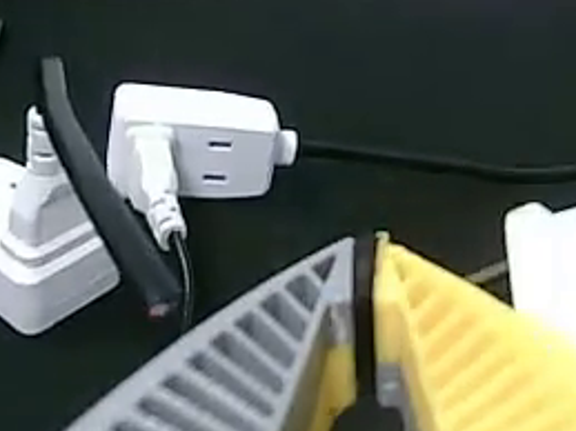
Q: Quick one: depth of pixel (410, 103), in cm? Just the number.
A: 37.3
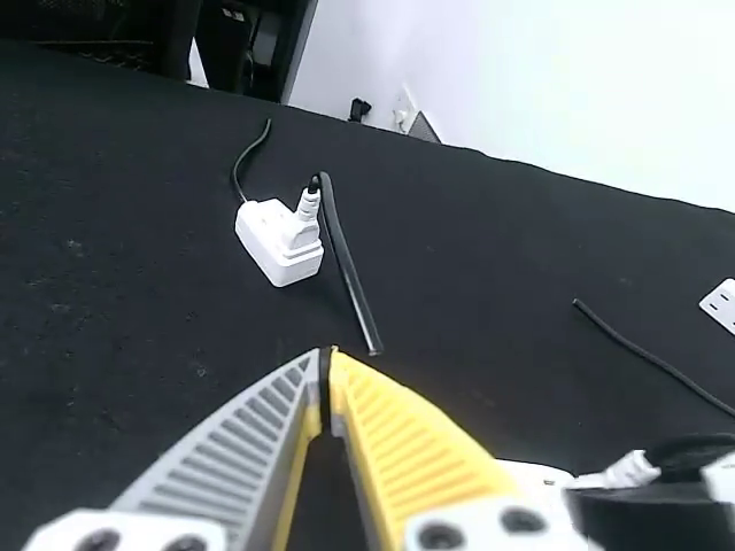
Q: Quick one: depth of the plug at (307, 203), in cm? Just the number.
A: 24.4
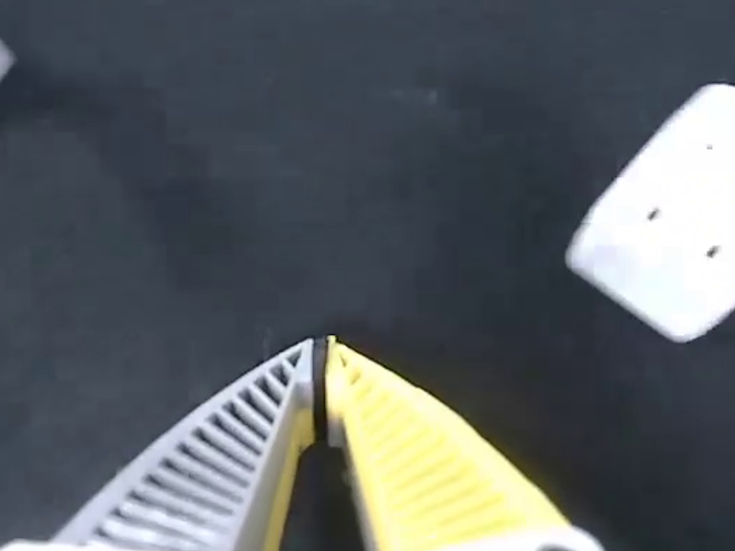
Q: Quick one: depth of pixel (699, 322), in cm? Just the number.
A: 13.6
